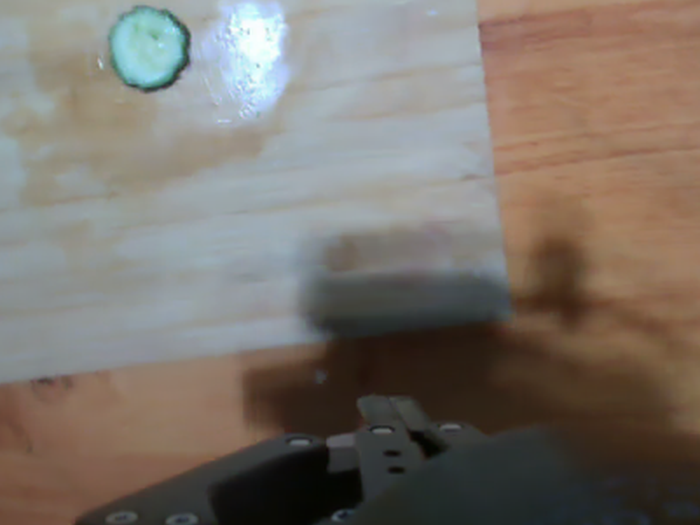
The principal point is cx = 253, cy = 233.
[request] xyz of the cucumber relative to the camera, in cm, axes x right, y forward, z up.
[reply] (-5.0, 38.6, 9.6)
